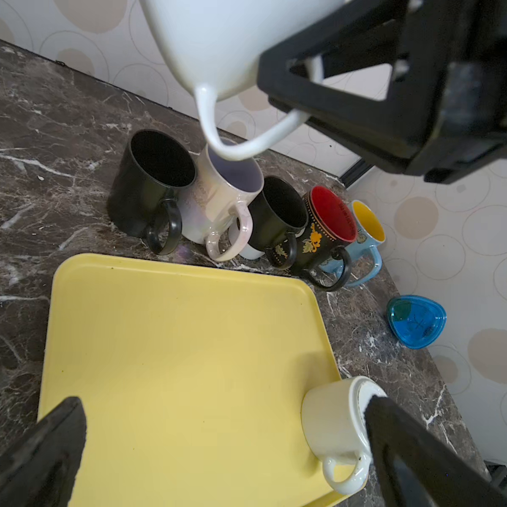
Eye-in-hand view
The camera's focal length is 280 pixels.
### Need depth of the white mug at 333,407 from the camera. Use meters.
Approx. 0.329m.

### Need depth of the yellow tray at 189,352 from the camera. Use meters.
Approx. 0.324m.

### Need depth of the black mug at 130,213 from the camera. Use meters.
Approx. 0.331m.

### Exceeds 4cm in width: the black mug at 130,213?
Yes.

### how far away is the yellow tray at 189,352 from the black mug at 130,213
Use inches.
Approx. 6.5in.

